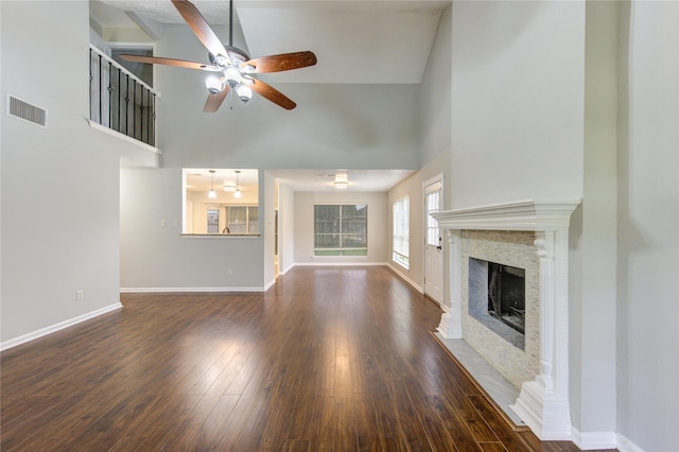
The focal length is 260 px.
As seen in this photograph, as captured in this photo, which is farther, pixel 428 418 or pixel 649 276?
pixel 428 418

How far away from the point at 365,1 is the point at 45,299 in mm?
5588

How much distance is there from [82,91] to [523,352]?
5.75 metres

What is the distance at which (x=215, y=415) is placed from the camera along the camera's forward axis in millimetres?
1736

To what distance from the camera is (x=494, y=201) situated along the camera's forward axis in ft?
7.43

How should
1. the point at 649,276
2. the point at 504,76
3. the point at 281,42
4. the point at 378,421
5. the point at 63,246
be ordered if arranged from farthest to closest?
the point at 281,42, the point at 63,246, the point at 504,76, the point at 378,421, the point at 649,276

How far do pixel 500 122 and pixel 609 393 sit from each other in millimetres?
1953

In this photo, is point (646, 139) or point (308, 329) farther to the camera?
point (308, 329)

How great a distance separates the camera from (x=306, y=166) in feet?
16.6

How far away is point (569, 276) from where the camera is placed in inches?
60.9

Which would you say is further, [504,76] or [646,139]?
[504,76]

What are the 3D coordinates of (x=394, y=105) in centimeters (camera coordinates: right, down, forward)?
(106, -233, 505)

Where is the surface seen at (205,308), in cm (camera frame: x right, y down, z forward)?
(-207, 127, 404)

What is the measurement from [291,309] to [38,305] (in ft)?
9.46

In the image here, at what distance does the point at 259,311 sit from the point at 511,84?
3.94m

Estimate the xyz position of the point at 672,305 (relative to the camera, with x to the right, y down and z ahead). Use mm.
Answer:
(1576, 375, 1238)

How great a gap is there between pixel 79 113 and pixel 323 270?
5.83 m

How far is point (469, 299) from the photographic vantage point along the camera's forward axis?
2.74 metres

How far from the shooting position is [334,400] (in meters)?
1.88

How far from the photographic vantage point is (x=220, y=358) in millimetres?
2490

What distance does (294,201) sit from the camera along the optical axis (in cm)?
845

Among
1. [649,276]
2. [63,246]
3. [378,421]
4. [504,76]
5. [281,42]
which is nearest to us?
[649,276]

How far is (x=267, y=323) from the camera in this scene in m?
3.40
